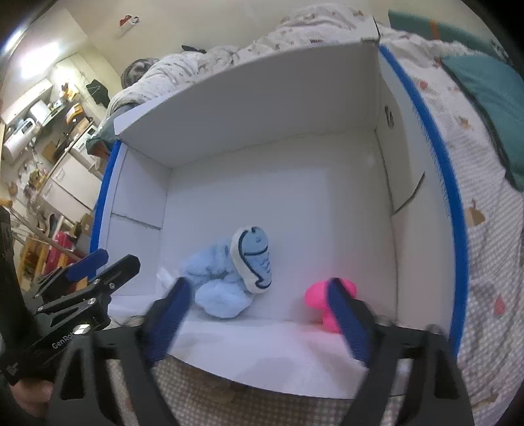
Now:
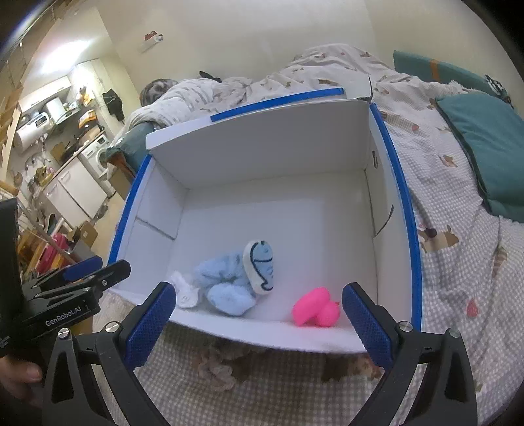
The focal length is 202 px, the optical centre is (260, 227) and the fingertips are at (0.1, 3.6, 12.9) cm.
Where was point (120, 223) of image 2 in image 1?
[94, 224]
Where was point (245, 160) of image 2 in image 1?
[228, 127]
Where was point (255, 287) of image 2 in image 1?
[248, 286]
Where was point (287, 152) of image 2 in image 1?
[278, 112]
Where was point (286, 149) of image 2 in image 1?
[277, 108]
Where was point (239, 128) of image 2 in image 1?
[221, 88]
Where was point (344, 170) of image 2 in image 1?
[351, 130]
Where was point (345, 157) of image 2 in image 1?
[350, 115]
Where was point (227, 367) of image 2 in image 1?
[224, 380]
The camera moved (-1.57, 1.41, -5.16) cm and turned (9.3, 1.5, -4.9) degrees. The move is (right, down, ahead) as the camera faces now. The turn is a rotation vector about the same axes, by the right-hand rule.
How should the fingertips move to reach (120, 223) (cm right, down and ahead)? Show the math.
Match in image 1: (94, 224)
Lens distortion: too large to triangulate
Depth by eye ~ 23.8 cm
Right of the camera ~ -20.0 cm
Down from the camera ~ -0.5 cm
From the fingertips = (right, down, depth) - fingertips = (-20.0, -0.5, 23.8) - (0.1, 3.6, 12.9) = (-20.1, -4.1, 10.9) cm
Between the fingers? no
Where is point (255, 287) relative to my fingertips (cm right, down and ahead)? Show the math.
Match in image 1: (248, 286)
Lens distortion: small
Without the rotation = (248, 286) rotated by (-9.3, -1.5, 4.9) degrees = (235, 322)
Parallax in y = 322 - 287 = 35 px
Pixels from centre = 322 - 227 = 95 px
Depth = (focal length * move down - pixels from centre * move ahead) / parallax = (202 * 1.41 - 95 * (-5.16)) / 35 = (284.82 - (-490.2)) / 35 = 775.02 / 35 = 22.1 cm
Right of the camera ~ -0.6 cm
Down from the camera ~ 6.9 cm
From the fingertips = (right, down, depth) - fingertips = (-0.6, 6.9, 22.1) - (0.1, 3.6, 12.9) = (-0.7, 3.3, 9.2) cm
Between the fingers? no
